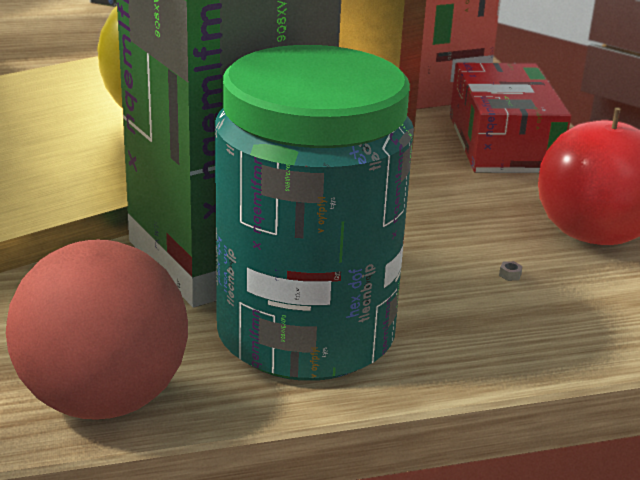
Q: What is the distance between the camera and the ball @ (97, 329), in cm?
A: 37.4
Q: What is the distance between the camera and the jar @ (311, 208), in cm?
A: 39.3
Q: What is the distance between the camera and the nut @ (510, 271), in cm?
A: 51.1
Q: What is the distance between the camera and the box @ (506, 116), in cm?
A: 59.7
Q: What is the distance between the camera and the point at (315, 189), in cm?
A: 39.0
